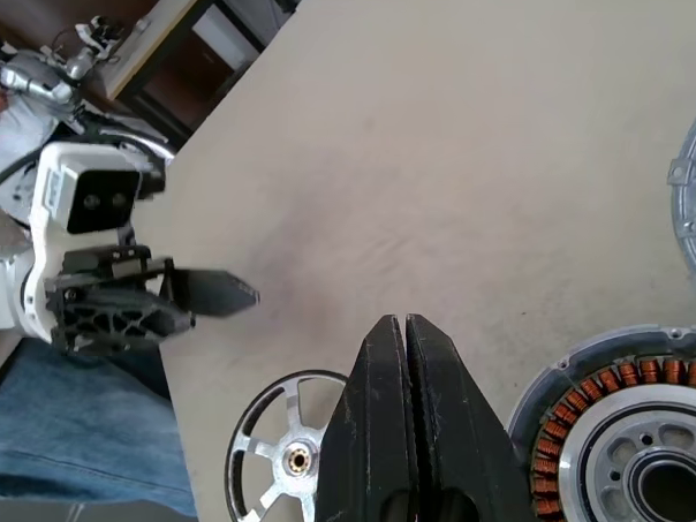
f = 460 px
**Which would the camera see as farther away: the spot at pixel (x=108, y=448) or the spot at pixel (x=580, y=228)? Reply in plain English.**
My answer is the spot at pixel (x=108, y=448).

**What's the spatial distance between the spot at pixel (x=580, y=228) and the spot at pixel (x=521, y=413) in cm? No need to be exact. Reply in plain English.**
approx 9 centimeters

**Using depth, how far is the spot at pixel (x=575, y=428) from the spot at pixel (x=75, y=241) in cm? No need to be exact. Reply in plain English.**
About 26 centimeters.

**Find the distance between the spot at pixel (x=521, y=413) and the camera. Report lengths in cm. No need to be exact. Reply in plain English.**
The depth is 15 centimeters.

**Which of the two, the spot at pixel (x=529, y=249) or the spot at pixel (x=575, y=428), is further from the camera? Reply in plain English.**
The spot at pixel (x=529, y=249) is more distant.

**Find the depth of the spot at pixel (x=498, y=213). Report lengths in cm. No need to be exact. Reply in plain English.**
It's 23 centimeters away.

